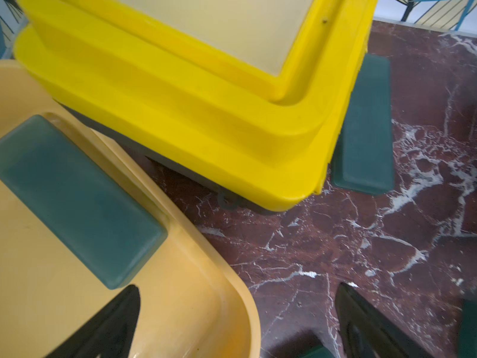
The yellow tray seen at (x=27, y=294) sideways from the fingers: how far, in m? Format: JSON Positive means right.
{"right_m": -0.212}
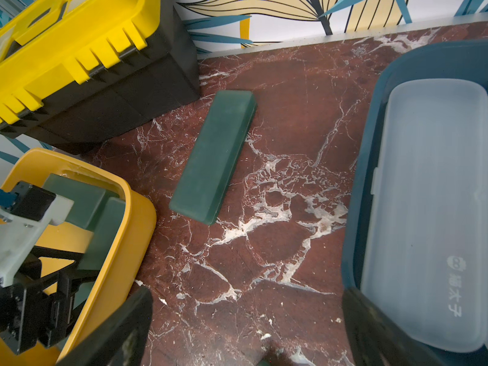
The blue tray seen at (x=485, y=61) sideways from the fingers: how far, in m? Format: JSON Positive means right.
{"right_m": 0.212}
